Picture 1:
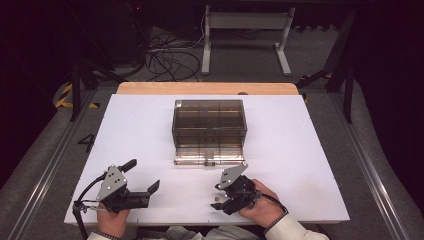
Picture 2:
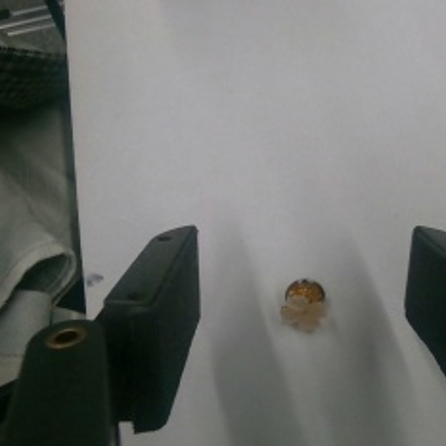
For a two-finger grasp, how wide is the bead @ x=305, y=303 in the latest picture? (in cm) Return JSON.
{"value_cm": 1.2}
